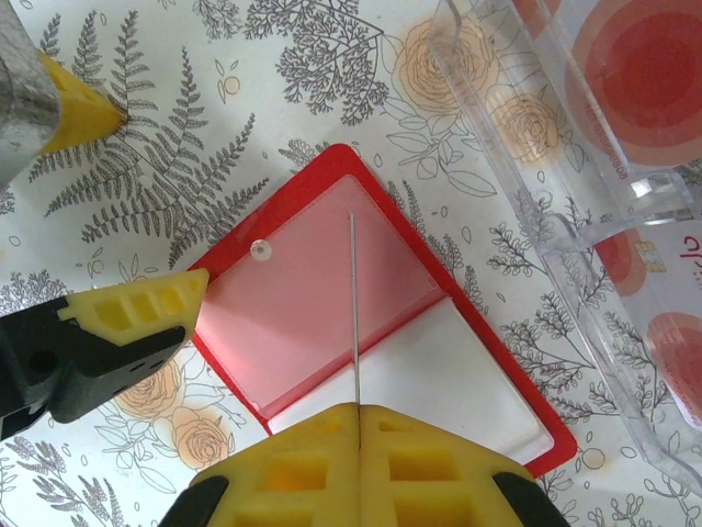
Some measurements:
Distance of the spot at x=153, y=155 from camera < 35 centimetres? yes
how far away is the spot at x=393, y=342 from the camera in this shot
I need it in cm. 18.2 centimetres
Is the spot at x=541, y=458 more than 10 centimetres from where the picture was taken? yes
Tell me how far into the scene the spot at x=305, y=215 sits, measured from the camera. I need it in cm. 17.8 centimetres
